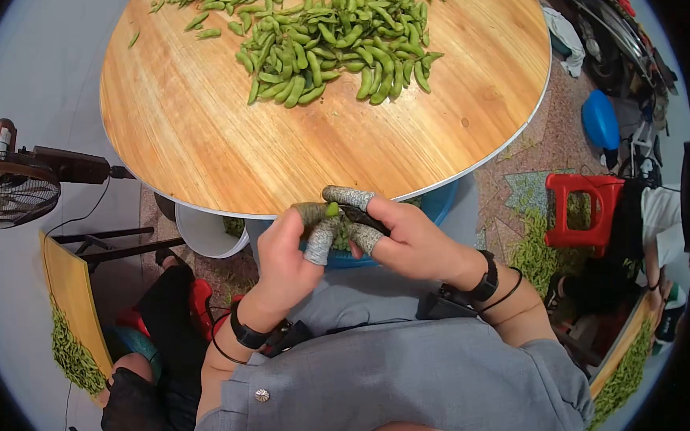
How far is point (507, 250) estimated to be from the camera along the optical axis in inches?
41.04

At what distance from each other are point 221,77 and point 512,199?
1.30 meters

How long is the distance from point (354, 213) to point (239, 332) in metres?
0.20

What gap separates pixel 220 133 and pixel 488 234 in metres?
1.18

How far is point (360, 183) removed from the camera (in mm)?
292

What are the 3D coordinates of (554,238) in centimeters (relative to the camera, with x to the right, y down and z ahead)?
(118.4, 15.7, 98.2)

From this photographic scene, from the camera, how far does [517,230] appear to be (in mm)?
1032

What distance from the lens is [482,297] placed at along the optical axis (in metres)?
0.24

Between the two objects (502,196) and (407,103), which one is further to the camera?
(502,196)

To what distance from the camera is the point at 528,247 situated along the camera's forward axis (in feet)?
3.32

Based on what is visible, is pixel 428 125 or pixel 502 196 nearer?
pixel 428 125

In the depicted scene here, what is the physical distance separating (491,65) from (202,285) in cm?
139.8

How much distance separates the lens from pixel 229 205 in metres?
0.30

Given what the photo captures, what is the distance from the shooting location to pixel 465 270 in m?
0.22

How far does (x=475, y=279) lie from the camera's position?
0.23 meters

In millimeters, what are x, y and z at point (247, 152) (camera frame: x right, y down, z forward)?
(-127, -82, 294)

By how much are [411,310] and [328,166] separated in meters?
0.21

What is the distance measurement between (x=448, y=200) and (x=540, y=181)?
1.08m

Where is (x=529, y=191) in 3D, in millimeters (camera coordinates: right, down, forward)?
(988, -106, 1019)

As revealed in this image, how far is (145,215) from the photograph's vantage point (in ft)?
3.68
